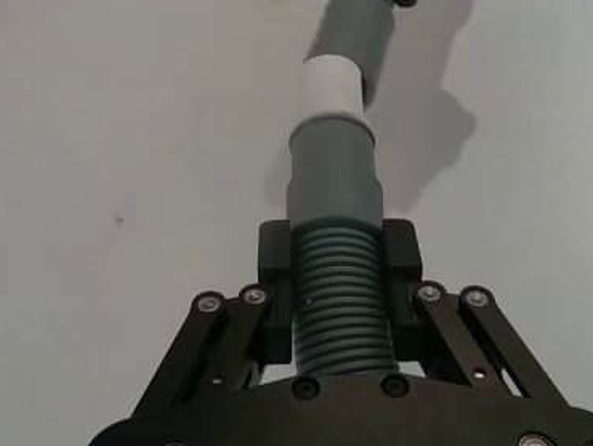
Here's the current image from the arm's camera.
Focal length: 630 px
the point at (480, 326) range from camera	152 mm
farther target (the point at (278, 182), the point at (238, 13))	the point at (238, 13)
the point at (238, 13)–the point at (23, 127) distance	176 mm
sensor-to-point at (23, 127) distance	457 mm
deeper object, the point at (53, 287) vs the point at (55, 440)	the point at (53, 287)
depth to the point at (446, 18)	393 mm
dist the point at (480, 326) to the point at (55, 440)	255 mm
